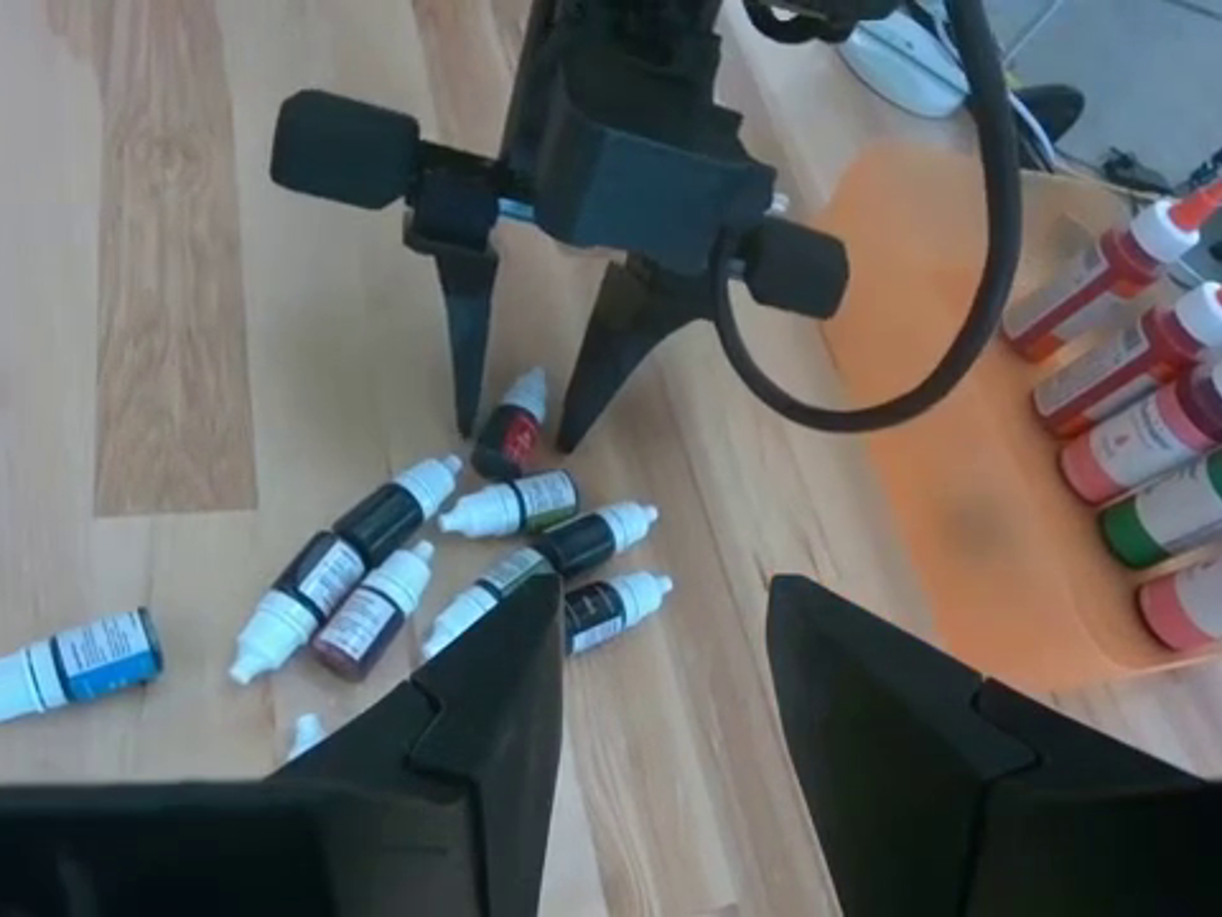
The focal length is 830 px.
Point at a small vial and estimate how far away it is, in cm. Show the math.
Position in the image: (95, 658)
Edge pixels: (38, 639), (59, 707)
Span in pixels = sqrt((59 - 38)^2 + (707 - 639)^2) = 71 px
Real span ≈ 1.8 cm
Depth = focal length * real span / span in pixels = 830 * 1.8 / 71 = 21.0 cm
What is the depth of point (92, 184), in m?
0.30
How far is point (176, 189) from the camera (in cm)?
31.0
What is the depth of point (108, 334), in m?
0.27
